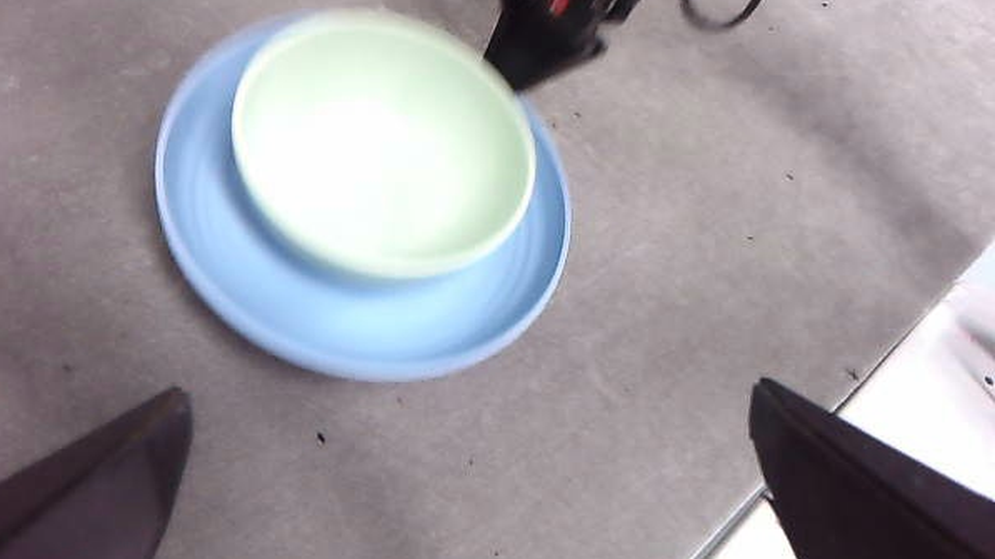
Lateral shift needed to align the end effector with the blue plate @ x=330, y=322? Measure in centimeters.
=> 7.1 cm left to line up with the blue plate @ x=330, y=322.
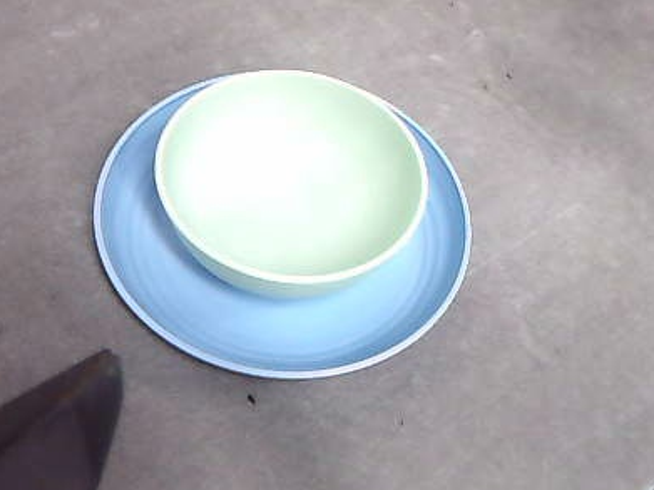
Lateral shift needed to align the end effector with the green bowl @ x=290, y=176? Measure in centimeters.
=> 6.9 cm left to line up with the green bowl @ x=290, y=176.
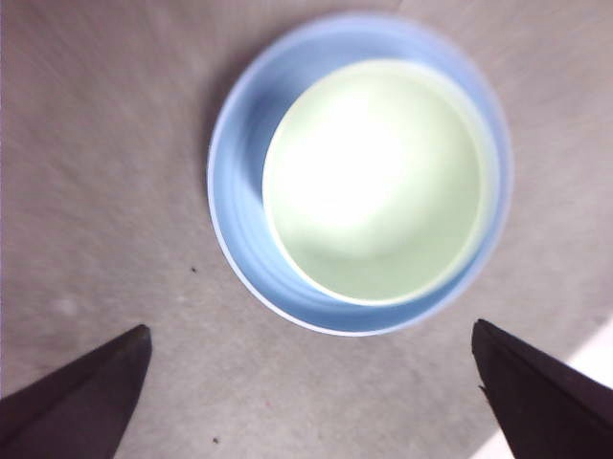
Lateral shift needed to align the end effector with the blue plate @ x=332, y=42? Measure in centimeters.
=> 1.1 cm right to line up with the blue plate @ x=332, y=42.
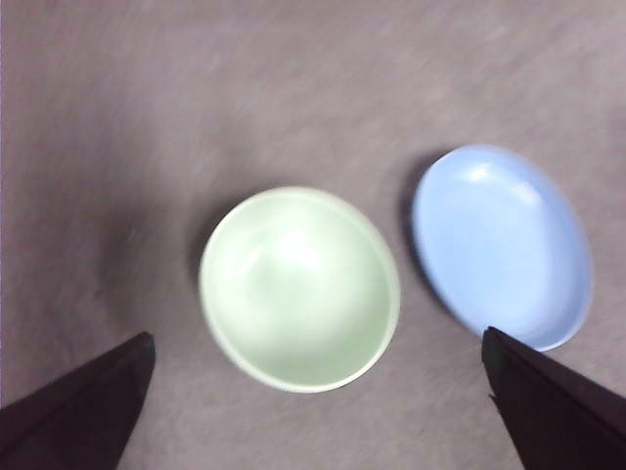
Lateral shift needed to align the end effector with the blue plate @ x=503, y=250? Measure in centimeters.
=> 17.8 cm right to line up with the blue plate @ x=503, y=250.
